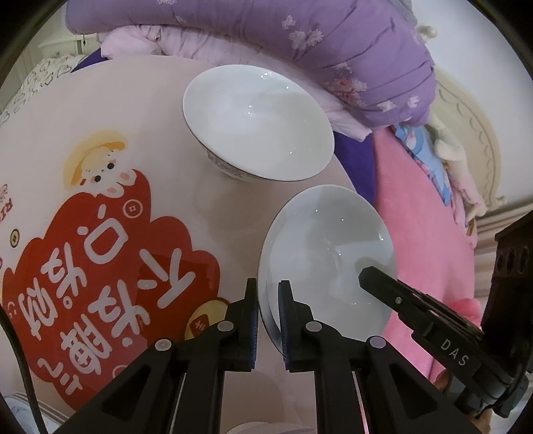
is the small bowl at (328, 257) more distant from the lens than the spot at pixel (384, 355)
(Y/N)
Y
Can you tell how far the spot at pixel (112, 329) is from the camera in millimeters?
~129 millimeters
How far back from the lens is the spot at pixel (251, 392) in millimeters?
~151 millimeters
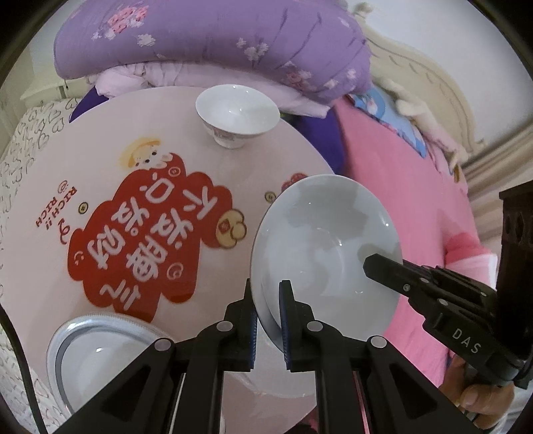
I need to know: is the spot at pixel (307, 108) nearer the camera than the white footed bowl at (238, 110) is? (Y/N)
N
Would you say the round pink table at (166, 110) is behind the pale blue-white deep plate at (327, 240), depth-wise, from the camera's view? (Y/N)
Y
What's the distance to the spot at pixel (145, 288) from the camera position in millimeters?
~235 millimeters
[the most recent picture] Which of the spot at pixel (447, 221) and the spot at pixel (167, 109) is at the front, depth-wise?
the spot at pixel (167, 109)
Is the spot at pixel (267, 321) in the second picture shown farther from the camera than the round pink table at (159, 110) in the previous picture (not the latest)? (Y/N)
N
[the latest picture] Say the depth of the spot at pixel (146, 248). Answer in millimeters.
~252 millimeters
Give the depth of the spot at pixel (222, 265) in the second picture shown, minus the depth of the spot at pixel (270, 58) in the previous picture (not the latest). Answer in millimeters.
-149 millimeters
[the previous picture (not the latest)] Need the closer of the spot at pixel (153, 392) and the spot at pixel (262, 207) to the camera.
the spot at pixel (153, 392)
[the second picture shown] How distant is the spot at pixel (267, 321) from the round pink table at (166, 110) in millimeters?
~414 millimeters
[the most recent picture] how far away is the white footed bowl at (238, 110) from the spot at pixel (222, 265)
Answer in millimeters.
~258 millimeters
